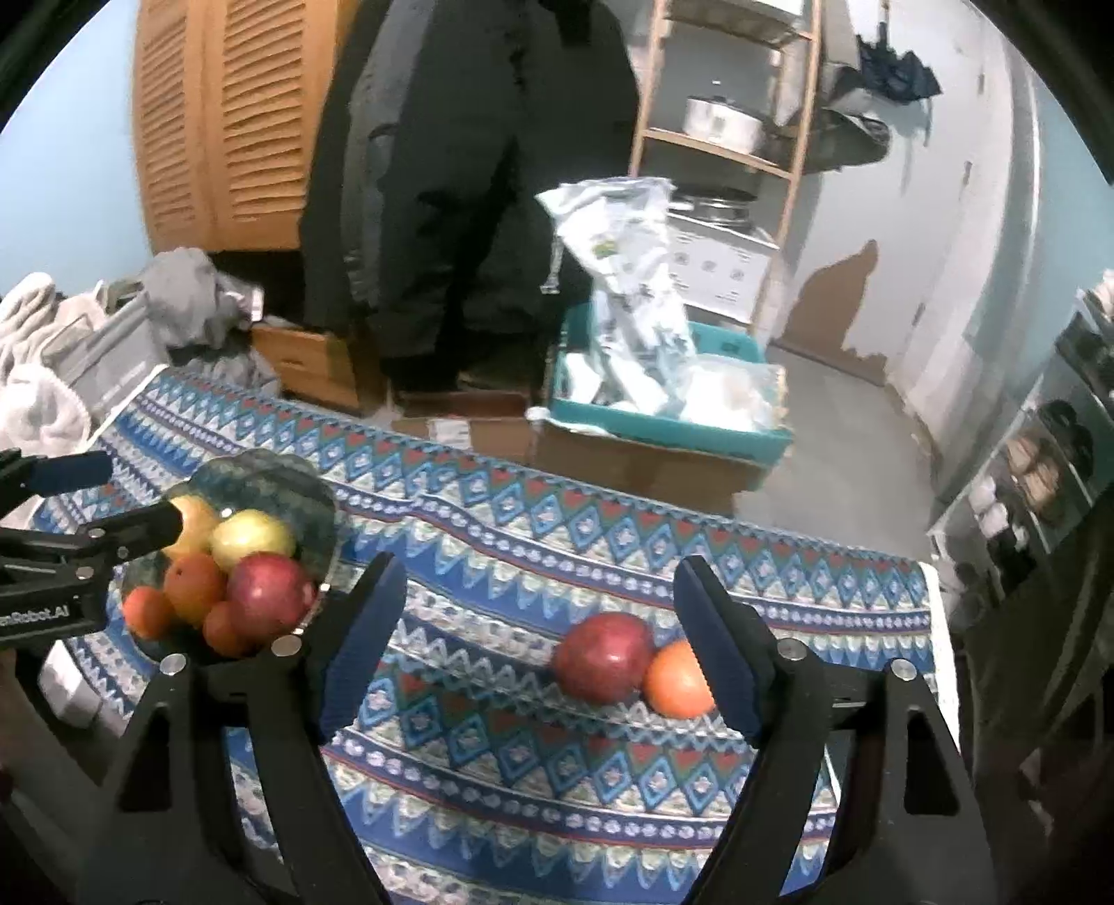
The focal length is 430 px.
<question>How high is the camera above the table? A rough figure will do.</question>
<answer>Around 33 centimeters.</answer>
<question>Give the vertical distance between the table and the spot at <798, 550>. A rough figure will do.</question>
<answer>Around 3 centimeters.</answer>
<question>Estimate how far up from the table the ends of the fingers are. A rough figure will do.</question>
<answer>Around 21 centimeters.</answer>
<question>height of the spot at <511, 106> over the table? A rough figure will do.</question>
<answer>Around 32 centimeters.</answer>
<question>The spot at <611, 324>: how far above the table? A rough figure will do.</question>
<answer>Around 5 centimeters.</answer>
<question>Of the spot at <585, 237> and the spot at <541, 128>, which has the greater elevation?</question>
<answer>The spot at <541, 128>.</answer>
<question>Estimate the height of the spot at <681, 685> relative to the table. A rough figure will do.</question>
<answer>Around 4 centimeters.</answer>
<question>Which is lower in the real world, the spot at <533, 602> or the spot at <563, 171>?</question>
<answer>The spot at <533, 602>.</answer>
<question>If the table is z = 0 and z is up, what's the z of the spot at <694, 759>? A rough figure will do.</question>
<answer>Around 0 centimeters.</answer>
